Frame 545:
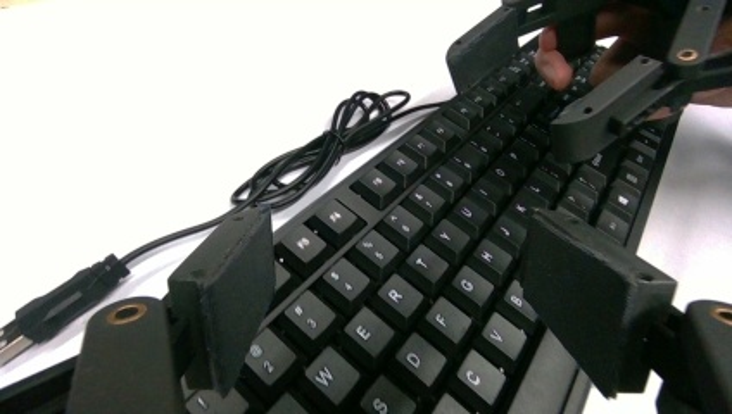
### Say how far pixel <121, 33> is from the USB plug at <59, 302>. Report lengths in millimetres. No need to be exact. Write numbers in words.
Two hundred twelve millimetres.

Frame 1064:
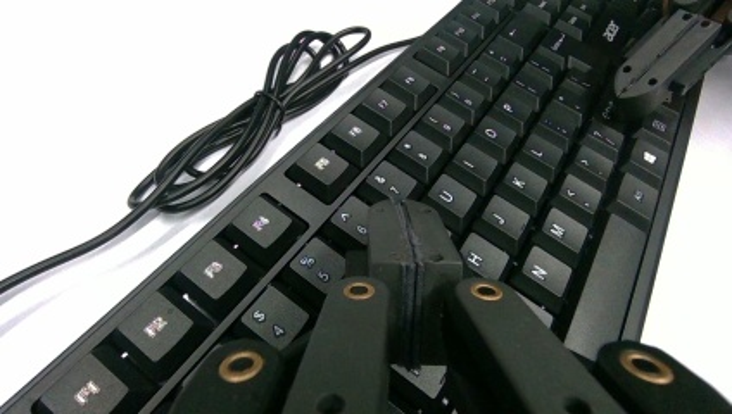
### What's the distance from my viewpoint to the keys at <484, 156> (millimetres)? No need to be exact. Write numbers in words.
One hundred forty millimetres.

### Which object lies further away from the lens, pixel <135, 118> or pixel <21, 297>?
Pixel <135, 118>.

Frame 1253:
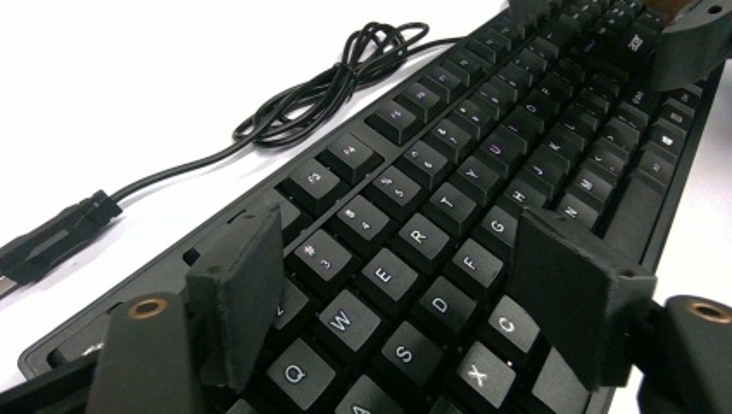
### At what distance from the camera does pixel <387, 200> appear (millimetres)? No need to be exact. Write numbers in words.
One hundred thirty-three millimetres.

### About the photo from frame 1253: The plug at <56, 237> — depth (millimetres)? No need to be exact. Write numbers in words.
One hundred seventeen millimetres.

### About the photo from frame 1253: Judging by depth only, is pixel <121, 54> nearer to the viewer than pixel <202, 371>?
No.

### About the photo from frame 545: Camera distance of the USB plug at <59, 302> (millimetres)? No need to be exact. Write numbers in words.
One hundred thirty-two millimetres.

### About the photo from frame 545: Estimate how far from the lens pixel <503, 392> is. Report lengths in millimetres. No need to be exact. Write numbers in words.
One hundred thirty millimetres.

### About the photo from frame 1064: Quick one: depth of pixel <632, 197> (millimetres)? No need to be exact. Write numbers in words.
One hundred forty-two millimetres.

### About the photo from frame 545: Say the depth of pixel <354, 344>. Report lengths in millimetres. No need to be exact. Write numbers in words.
One hundred twenty-seven millimetres.

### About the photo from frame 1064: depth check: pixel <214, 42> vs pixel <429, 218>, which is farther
Pixel <214, 42>.

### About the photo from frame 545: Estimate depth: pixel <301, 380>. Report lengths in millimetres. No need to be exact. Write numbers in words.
One hundred seventeen millimetres.

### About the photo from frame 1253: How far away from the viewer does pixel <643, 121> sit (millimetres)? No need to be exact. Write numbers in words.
One hundred eighty-five millimetres.

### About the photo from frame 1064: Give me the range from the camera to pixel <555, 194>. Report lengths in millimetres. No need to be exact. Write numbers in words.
One hundred thirty-nine millimetres.

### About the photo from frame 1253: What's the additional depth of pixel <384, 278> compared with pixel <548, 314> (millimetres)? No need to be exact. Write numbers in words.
Thirty-five millimetres.

